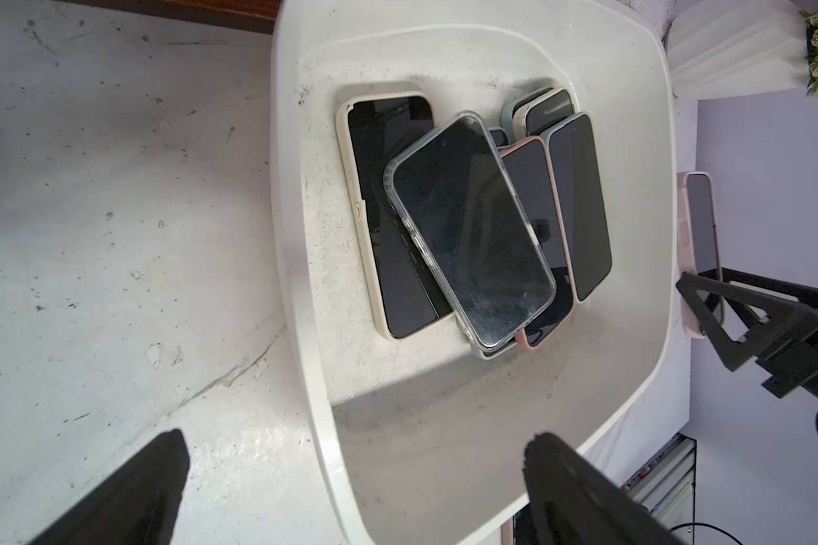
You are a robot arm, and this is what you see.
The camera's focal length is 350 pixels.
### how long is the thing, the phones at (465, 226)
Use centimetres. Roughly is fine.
16

